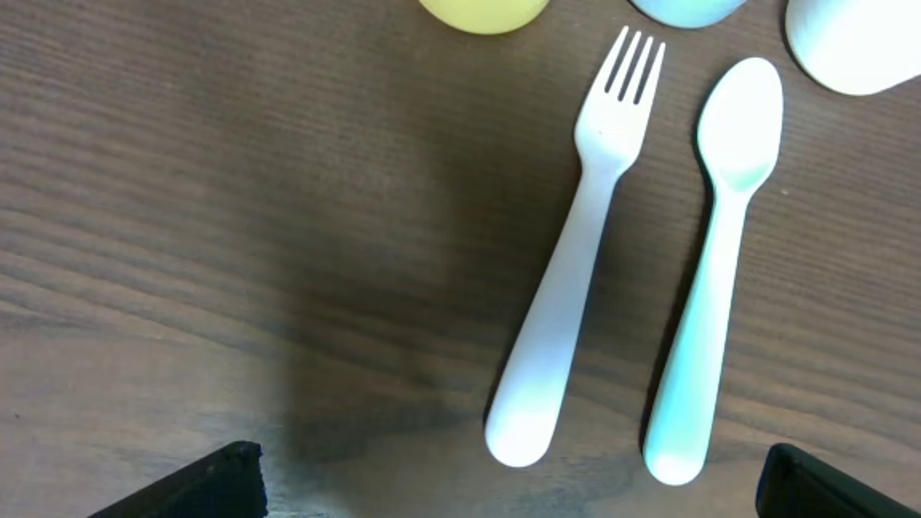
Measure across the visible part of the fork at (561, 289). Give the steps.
Physical span ≈ 16.6 cm
Endpoints: (509, 464), (639, 35)
Span in the image = √((639 - 509)² + (464 - 35)²) = 448 px
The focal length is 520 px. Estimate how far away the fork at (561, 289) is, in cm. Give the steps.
Distance from the camera = focal length · physical span / span in the image = 520 · 16.6 / 448 = 19.3 cm
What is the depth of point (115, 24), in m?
0.174
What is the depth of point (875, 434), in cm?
19.6
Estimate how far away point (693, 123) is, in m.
0.203
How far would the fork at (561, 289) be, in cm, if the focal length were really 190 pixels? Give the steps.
Distance from the camera = focal length · physical span / span in the image = 190 · 16.6 / 448 = 7.0 cm
